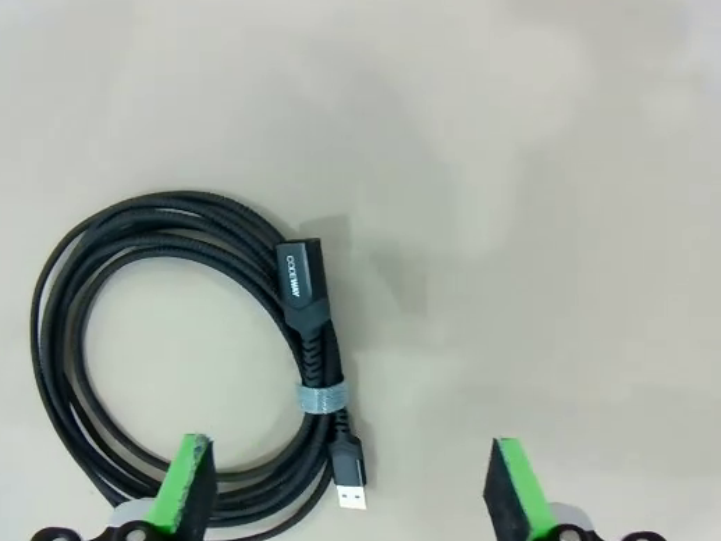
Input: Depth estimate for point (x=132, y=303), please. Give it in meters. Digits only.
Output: 0.20
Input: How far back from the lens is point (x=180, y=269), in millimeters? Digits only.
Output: 200
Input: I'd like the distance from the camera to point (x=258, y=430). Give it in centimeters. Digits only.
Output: 21
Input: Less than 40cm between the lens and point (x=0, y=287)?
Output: yep
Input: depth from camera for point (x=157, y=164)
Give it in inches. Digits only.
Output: 8
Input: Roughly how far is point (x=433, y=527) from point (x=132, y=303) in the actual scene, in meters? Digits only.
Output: 0.17
